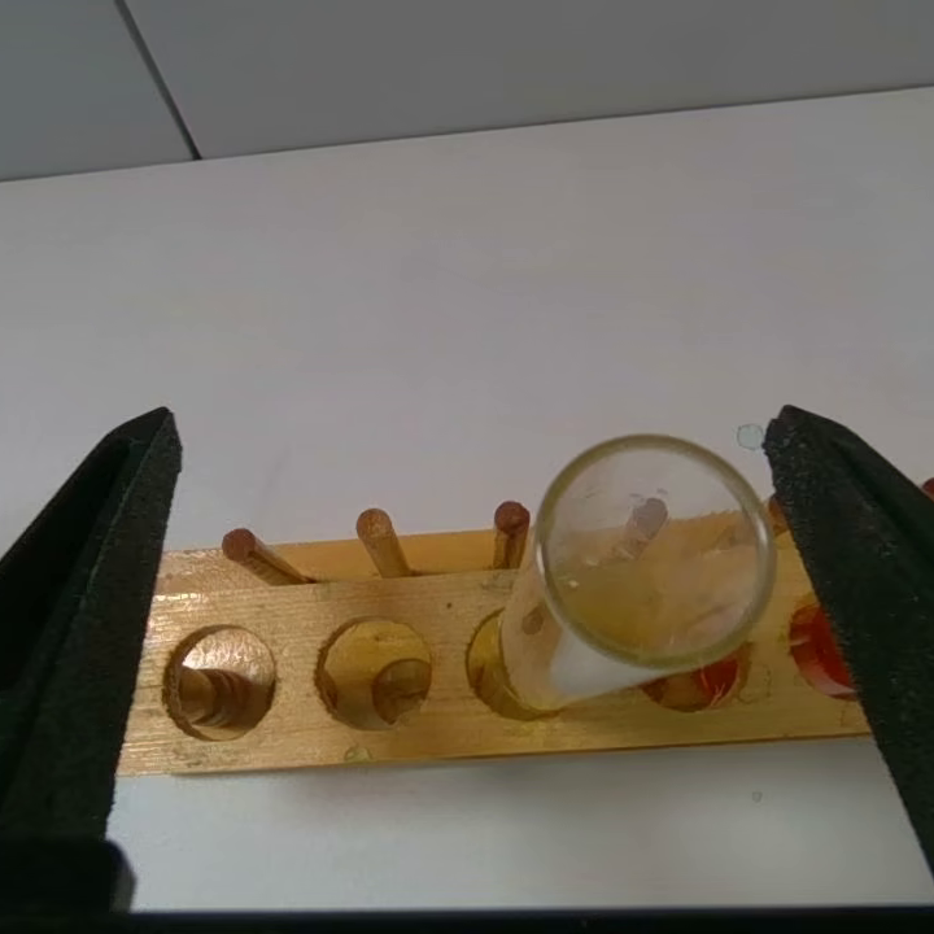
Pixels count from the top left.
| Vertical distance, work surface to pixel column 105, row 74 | 2in |
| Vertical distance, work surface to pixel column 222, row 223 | 0in |
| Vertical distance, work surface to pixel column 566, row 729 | 3in |
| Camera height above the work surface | 10in |
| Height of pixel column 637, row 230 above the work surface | 0in |
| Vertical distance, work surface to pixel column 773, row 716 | 3in |
